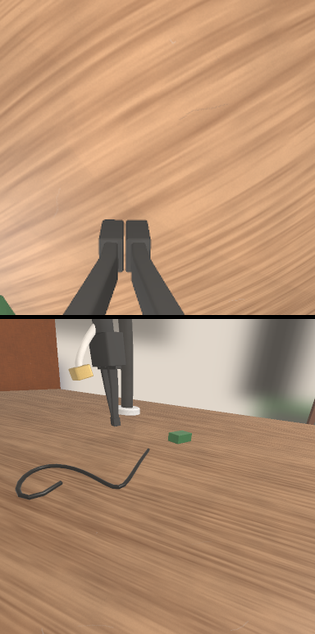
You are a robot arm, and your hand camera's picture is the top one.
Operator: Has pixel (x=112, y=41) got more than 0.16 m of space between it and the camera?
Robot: no
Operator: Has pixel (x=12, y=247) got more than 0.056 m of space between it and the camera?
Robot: yes
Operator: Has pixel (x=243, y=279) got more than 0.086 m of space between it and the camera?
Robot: yes
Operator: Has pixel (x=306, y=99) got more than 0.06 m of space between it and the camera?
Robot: yes
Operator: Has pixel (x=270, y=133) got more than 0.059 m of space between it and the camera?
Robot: yes
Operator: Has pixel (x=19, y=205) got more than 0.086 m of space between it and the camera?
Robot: yes
